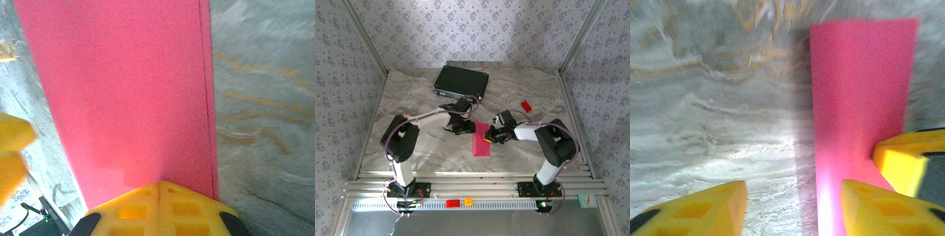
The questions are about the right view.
[request] Does the end effector need a leftward or rightward shift to align with the paper at (856, 98)?
[reply] Right.
[request] What is the distance between the camera and the paper at (856, 98) in mm?
[reply] 125mm.
